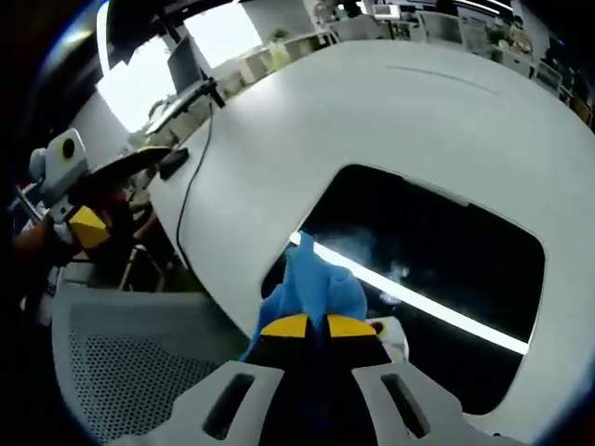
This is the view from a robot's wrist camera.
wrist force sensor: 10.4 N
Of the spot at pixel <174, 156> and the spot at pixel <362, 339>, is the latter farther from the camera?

No.

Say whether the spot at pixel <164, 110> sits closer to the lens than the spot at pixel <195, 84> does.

No.

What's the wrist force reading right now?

The wrist force sensor reads 10.4 N.

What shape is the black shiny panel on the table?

It's a rectangle with rounded corners.

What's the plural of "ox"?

Oxen

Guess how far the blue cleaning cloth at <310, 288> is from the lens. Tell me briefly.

The blue cleaning cloth at <310, 288> sits about 113 mm away.

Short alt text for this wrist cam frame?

Gripper holding cloth over dark glossy panel

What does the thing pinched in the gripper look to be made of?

Soft fabric

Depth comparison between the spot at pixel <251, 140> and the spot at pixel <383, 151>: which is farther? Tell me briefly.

Probably the spot at pixel <251, 140>.

